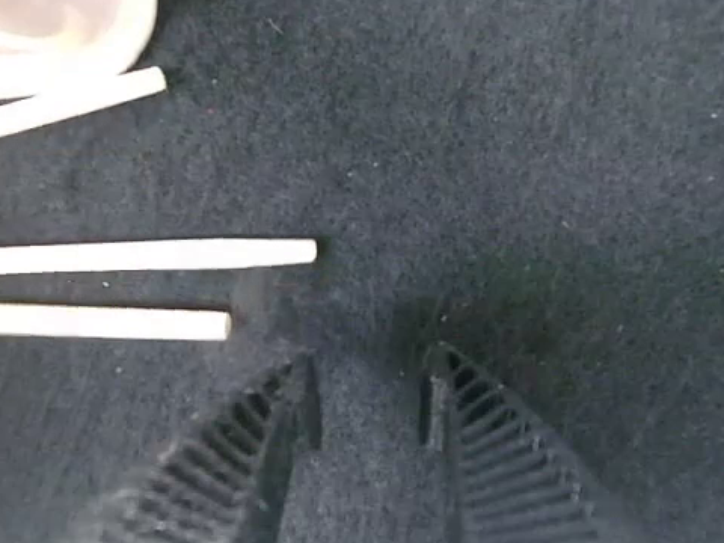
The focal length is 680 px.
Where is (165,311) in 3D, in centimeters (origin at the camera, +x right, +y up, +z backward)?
(-4.2, -0.9, -14.7)

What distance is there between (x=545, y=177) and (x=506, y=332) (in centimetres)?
3.2

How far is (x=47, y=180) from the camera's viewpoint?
15.0cm

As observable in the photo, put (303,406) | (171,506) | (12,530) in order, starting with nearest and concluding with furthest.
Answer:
(171,506)
(303,406)
(12,530)

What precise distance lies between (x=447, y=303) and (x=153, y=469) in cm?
6.7

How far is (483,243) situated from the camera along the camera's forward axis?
0.454 feet

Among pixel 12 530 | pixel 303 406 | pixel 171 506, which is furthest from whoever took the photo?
pixel 12 530

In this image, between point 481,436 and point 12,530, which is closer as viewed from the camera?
point 481,436

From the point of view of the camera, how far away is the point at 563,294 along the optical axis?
0.137 m

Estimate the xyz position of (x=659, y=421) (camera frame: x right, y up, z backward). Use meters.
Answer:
(0.059, -0.030, -0.135)

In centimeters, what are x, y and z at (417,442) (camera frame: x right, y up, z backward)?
(1.1, -3.5, -14.1)

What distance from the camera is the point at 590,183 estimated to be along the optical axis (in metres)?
0.135

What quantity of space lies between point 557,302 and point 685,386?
2.9 centimetres

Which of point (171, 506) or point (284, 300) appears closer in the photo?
point (171, 506)

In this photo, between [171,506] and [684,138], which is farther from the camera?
[684,138]

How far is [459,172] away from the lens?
138 mm

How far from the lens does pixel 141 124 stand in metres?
0.147

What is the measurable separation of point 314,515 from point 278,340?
38 mm

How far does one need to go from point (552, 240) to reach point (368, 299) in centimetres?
3.9

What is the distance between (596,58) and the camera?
0.134 m

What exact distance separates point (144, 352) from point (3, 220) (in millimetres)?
43

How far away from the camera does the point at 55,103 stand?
0.484 feet

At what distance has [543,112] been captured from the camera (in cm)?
13.6
